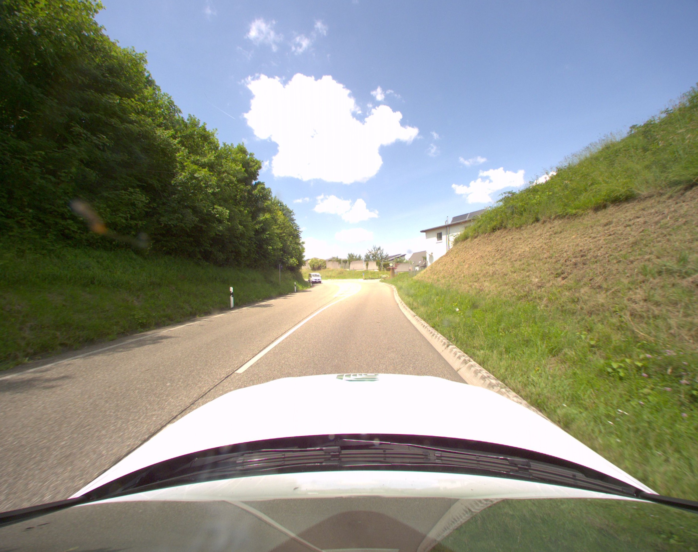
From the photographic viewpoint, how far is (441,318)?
7324mm

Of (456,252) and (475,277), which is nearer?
(475,277)

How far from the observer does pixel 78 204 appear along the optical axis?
30.8ft

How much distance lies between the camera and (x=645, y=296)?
12.7 ft

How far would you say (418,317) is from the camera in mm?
8529

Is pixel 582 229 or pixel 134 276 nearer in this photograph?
pixel 582 229

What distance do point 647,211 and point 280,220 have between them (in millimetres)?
34507

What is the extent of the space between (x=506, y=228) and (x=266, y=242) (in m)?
19.7

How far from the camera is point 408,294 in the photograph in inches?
663

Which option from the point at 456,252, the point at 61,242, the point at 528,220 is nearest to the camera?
the point at 61,242

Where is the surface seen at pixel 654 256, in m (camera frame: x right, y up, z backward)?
(5.20, 0.30, -4.51)

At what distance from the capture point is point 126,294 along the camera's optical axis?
8.70m

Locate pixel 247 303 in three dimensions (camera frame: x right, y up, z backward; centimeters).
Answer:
(-617, -166, -1510)

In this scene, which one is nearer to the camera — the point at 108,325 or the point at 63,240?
the point at 108,325

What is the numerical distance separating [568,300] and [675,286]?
1.51 metres

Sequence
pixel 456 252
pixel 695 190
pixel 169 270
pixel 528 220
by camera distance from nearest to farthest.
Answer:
pixel 695 190 → pixel 528 220 → pixel 169 270 → pixel 456 252

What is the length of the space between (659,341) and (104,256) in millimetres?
14116

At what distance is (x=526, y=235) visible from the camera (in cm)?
1023

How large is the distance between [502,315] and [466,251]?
10.6 m

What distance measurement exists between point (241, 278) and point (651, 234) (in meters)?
19.9

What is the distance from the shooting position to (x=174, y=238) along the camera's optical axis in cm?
1332

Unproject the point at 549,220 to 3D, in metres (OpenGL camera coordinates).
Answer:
(7.30, 1.99, -9.73)

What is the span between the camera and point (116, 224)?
11.1m
